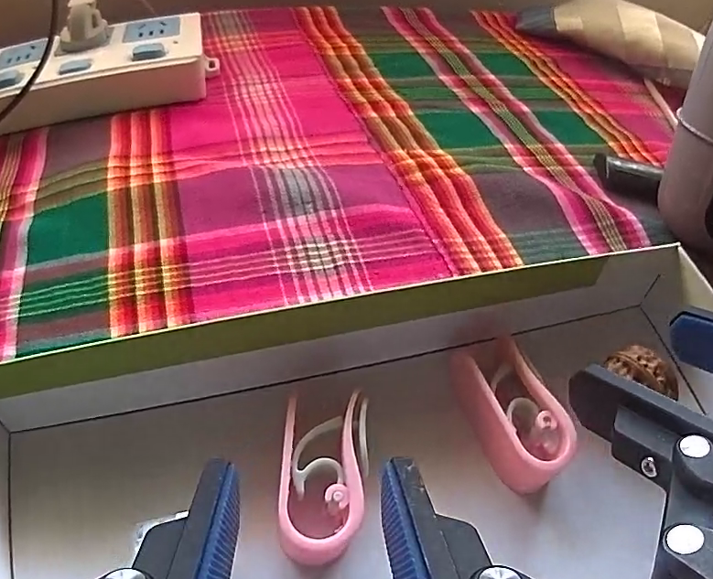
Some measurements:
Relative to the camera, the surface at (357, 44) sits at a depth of 349 millimetres.
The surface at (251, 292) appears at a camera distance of 197 millimetres.
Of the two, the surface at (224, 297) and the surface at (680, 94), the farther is the surface at (680, 94).
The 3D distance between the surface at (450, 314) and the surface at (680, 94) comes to 341 millimetres.
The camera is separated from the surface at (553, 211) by 244 millimetres.
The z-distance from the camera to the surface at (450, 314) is 170 millimetres.
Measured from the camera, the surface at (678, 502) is 94 millimetres away.
